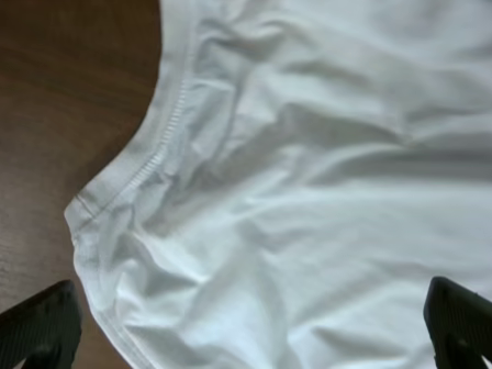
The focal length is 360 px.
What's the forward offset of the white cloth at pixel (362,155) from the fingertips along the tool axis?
Still 14.8 cm.
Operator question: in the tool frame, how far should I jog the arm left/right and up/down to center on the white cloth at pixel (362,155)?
Shift 7.2 cm to the right and 2.2 cm down.
